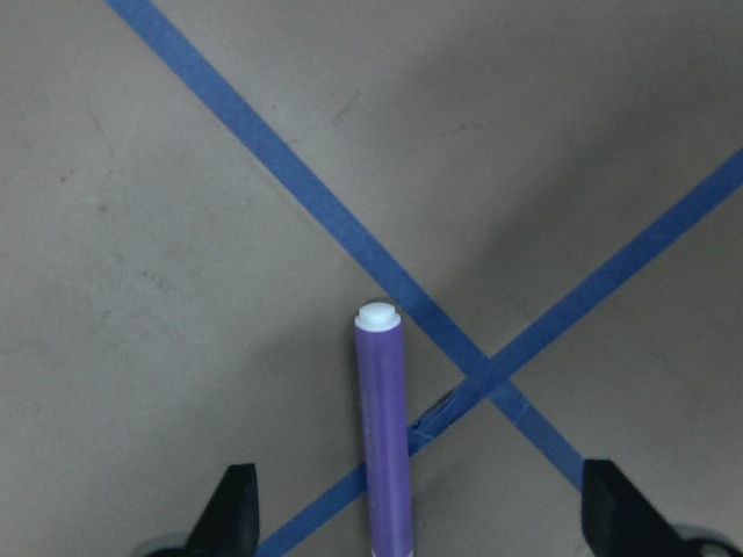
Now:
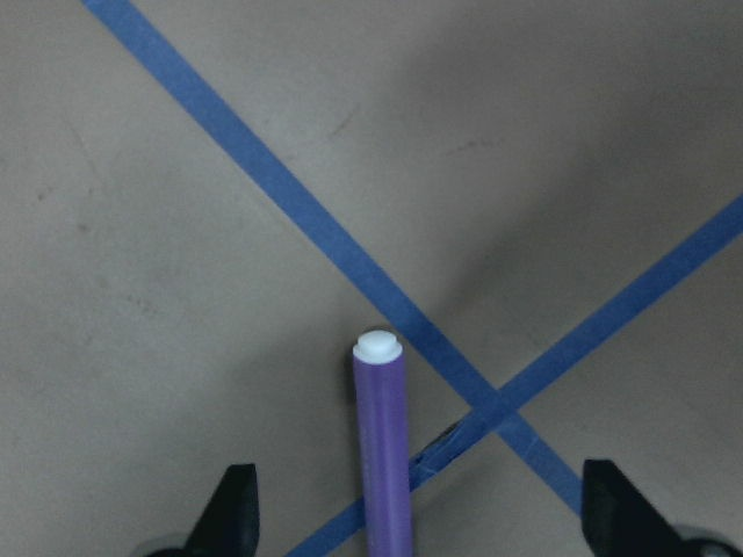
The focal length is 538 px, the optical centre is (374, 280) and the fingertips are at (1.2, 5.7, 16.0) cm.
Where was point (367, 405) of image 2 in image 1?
[368, 373]
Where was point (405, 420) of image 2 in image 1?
[404, 388]
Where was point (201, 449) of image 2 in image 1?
[212, 418]
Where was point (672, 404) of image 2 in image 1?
[654, 371]
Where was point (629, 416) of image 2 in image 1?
[614, 382]
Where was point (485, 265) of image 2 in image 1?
[478, 240]
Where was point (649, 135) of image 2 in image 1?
[630, 121]
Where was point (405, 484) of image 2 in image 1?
[404, 451]
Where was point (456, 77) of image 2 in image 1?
[449, 65]
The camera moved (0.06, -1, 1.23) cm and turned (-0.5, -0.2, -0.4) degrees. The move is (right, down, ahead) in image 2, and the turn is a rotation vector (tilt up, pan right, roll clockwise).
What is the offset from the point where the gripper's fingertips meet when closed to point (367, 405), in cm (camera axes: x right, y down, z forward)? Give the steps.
Same point in image 1: (368, 373)
Lens distortion: small
With the camera's turn undone = (368, 373) rotated by (0.5, 0.2, 0.4) degrees = (369, 368)
Disparity in y = 368 - 405 = -37 px
Pixels from centre = 368 - 280 = 88 px
Depth = (focal length * move down - pixels from centre * move ahead) / disparity = (538 * (-1) - 88 * 1.23) / (-37) = (-538 - 108.24) / (-37) = -646.24 / (-37) = 17.5 cm
Right of the camera = (x - centre x) * depth / focal length = (367 - 374) * 17.5 / 538 = -0.2 cm
Down from the camera = (y - centre y) * depth / focal length = (405 - 280) * 17.5 / 538 = 4.1 cm
Offset = (right, down, depth) - fingertips = (-0.2, 4.1, 17.5) - (1.2, 5.7, 16.0) = (-1.4, -1.6, 1.5) cm
Between the fingers? no
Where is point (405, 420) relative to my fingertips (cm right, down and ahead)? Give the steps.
Same point in image 1: (404, 388)
Lens distortion: small
With the camera's turn undone = (404, 388) rotated by (0.5, 0.2, 0.4) degrees = (405, 383)
Disparity in y = 383 - 420 = -37 px
Pixels from centre = 383 - 280 = 103 px
Depth = (focal length * move down - pixels from centre * move ahead) / disparity = (538 * (-1) - 103 * 1.23) / (-37) = (-538 - 126.69) / (-37) = -664.69 / (-37) = 18.0 cm
Right of the camera = (x - centre x) * depth / focal length = (405 - 374) * 18.0 / 538 = 1.0 cm
Down from the camera = (y - centre y) * depth / focal length = (420 - 280) * 18.0 / 538 = 4.7 cm
Offset = (right, down, depth) - fingertips = (1.0, 4.7, 18.0) - (1.2, 5.7, 16.0) = (-0.2, -1.0, 2.0) cm
Between the fingers? no
